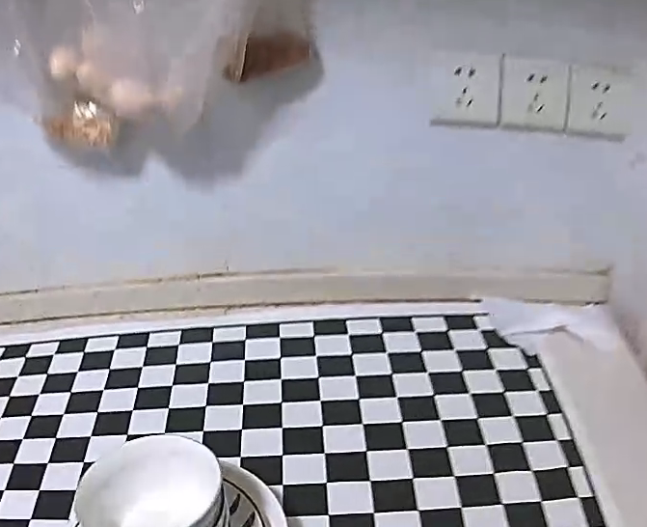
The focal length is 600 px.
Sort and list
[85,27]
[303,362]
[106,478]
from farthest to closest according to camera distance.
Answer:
[303,362]
[85,27]
[106,478]

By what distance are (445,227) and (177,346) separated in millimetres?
372

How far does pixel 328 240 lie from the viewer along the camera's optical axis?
2.492 ft

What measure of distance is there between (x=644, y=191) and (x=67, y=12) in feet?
2.358

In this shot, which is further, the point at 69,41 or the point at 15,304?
the point at 15,304

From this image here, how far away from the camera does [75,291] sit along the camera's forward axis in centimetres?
76.6

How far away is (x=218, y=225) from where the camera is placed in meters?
0.738

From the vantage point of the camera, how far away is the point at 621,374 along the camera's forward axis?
0.672 meters

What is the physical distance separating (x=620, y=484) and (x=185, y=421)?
1.557 ft

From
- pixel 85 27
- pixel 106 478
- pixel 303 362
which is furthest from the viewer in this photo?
pixel 303 362

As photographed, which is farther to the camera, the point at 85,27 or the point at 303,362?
the point at 303,362

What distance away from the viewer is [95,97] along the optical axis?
595mm

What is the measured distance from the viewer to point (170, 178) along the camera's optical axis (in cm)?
70.0

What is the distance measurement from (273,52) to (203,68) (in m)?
0.080

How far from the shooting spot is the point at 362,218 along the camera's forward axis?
2.443 ft

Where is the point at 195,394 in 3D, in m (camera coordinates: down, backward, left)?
(0.145, -0.638, 0.143)

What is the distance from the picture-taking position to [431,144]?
0.694 metres

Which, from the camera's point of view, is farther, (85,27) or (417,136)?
(417,136)

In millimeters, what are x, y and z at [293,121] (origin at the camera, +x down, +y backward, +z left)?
(-165, -673, 28)

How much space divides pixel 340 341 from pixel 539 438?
26.3 centimetres

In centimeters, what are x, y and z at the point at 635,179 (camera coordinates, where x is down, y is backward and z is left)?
(-13.6, -71.3, -42.1)

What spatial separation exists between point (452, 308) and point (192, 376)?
0.349 m

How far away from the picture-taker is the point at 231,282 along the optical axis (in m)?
0.770
